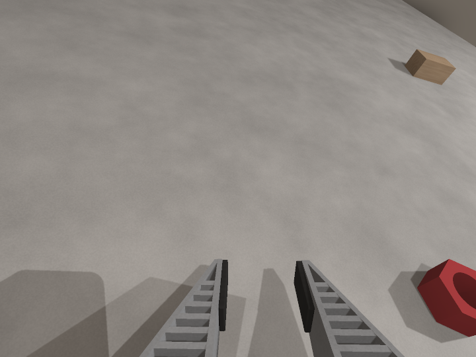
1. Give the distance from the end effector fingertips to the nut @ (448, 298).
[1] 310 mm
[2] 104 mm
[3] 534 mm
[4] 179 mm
2
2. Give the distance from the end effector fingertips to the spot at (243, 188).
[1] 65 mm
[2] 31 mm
1
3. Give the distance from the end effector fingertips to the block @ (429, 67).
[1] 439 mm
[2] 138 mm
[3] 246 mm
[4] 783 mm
1
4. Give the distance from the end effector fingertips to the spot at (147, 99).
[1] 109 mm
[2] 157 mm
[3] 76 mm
2
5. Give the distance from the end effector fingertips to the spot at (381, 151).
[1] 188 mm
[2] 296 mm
1
